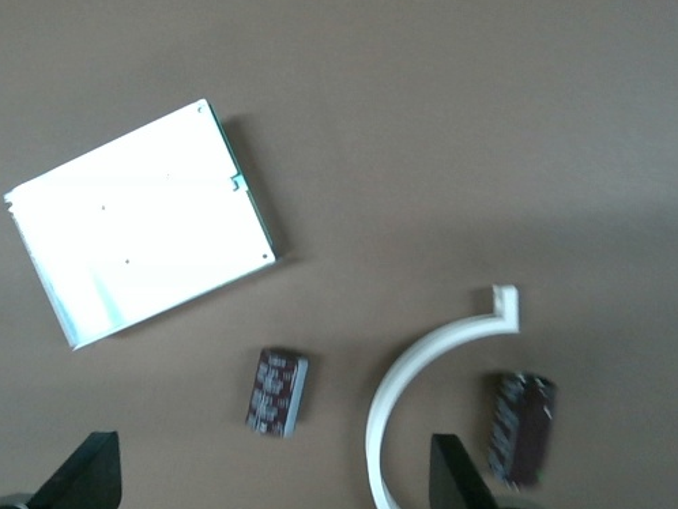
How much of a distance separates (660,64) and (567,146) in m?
0.07

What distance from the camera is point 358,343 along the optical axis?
331 millimetres

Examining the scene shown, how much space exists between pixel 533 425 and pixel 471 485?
8.16 inches

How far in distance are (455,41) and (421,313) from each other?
0.17 metres

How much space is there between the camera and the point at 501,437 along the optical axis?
315 mm

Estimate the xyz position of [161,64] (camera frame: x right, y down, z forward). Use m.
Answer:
(-0.111, -0.119, 0.325)

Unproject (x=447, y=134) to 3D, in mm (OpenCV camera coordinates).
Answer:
(65, -73, 325)

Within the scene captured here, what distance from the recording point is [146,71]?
32.5cm

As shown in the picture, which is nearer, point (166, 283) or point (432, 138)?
point (166, 283)

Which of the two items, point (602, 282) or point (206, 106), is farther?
point (602, 282)

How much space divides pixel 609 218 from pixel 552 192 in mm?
38

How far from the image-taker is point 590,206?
326 millimetres

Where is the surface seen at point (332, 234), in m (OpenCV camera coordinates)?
(-0.004, -0.012, 0.329)

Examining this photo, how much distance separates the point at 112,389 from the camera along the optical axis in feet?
1.10

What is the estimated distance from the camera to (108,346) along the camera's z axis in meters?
0.33

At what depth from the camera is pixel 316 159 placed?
0.33 meters

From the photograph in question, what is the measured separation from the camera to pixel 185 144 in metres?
0.29

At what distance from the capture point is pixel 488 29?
0.32 meters

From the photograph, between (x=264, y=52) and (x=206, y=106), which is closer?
(x=206, y=106)

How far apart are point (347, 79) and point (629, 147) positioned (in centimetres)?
17.3

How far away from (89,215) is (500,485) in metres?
0.30
